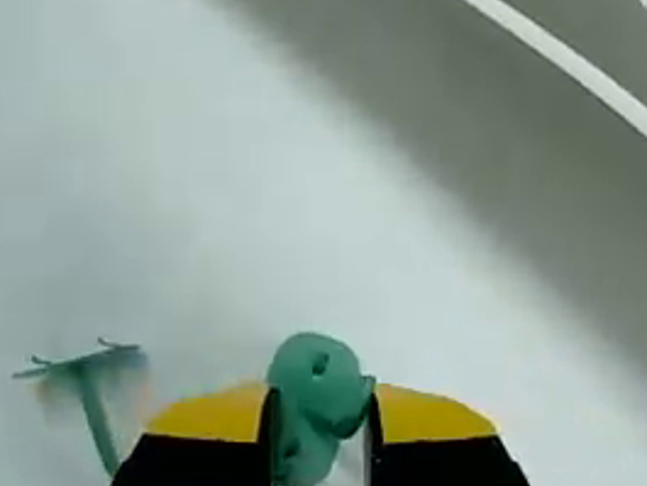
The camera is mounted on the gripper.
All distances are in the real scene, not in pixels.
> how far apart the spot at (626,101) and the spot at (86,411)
212 millimeters
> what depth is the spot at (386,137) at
169 millimeters
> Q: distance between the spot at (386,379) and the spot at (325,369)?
20 millimeters
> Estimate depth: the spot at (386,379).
143 millimeters
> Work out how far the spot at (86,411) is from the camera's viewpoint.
150 millimeters
